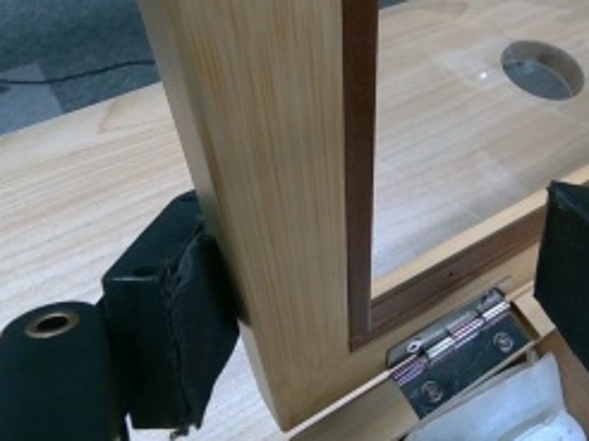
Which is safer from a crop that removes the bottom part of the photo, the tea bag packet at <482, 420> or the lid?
The lid
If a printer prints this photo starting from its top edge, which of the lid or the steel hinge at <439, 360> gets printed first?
The lid
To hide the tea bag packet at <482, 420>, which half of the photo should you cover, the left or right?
Right
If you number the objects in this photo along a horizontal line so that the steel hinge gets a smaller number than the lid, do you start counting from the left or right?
Left
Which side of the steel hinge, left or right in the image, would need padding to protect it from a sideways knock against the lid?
Right
